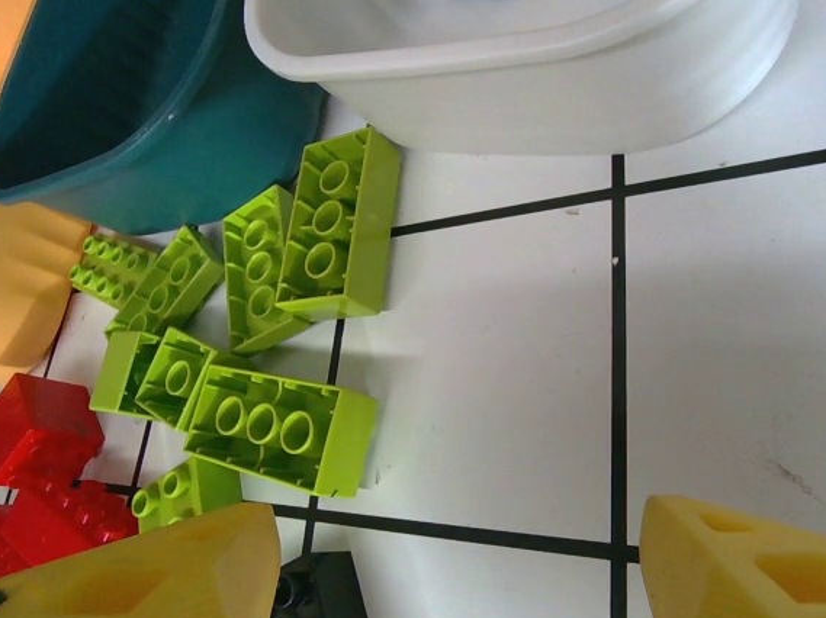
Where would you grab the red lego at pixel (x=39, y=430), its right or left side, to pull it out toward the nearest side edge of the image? left
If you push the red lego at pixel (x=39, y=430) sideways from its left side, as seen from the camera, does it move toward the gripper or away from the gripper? toward the gripper
